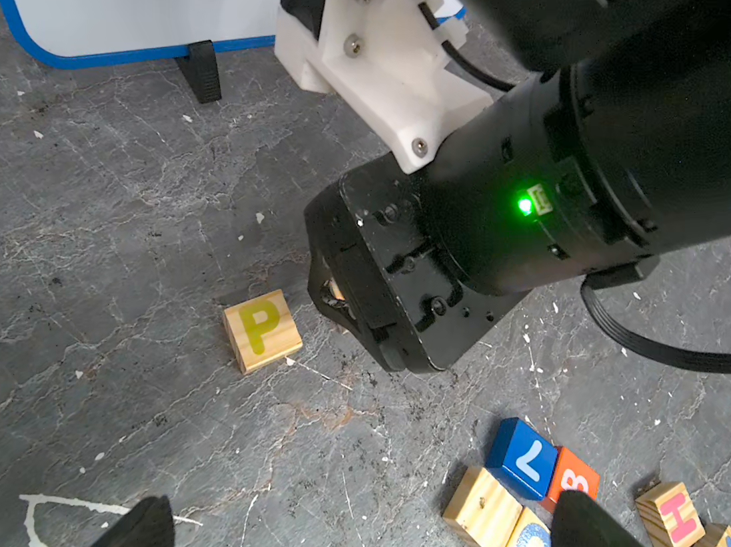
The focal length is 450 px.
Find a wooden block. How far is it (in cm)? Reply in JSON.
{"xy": [265, 339], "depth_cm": 21.5}
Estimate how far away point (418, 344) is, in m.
0.139
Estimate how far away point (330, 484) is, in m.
0.216
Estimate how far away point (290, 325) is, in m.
0.221
